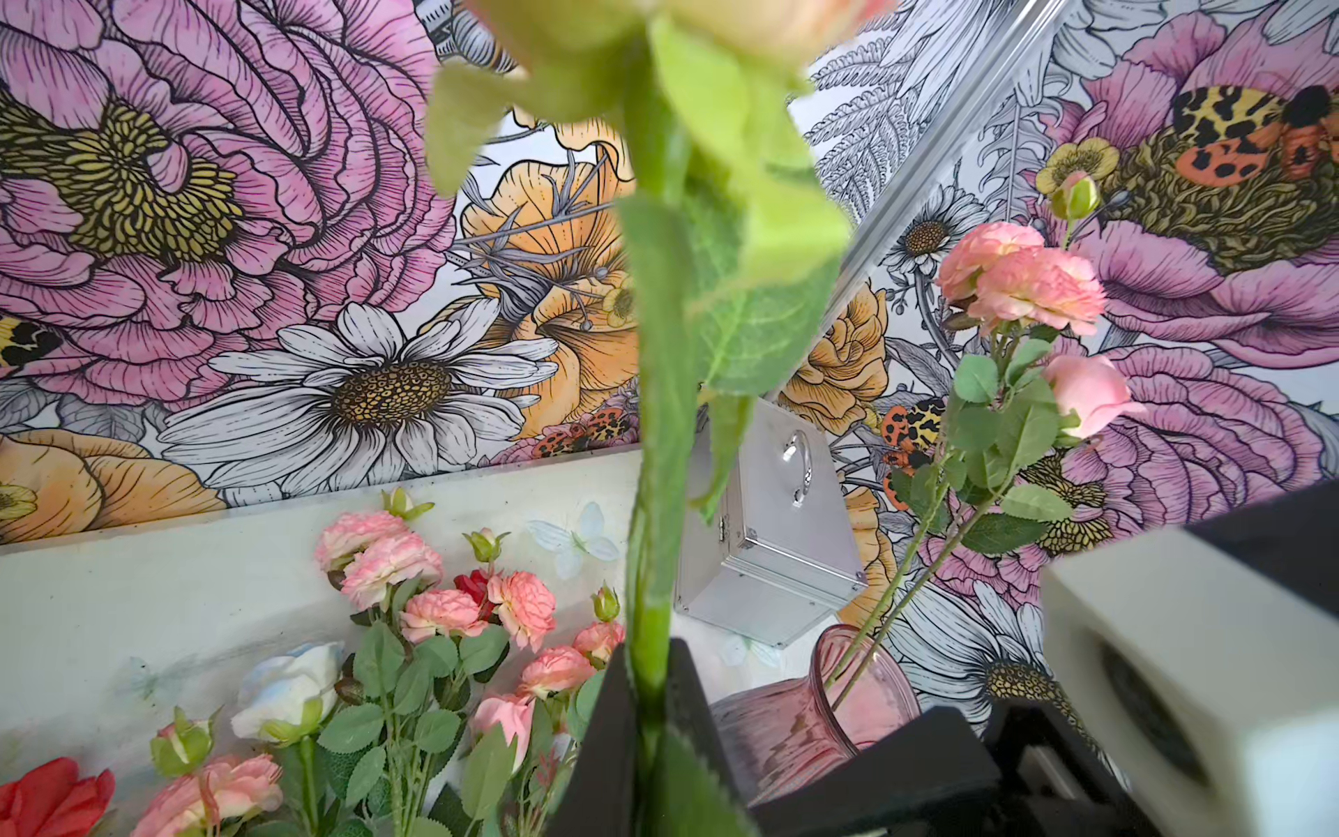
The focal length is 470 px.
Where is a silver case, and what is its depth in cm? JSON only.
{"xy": [769, 568], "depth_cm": 51.0}
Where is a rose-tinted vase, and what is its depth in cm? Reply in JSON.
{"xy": [788, 739], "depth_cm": 39.0}
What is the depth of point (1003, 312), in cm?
33.4
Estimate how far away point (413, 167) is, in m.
0.336
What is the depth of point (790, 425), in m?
0.669
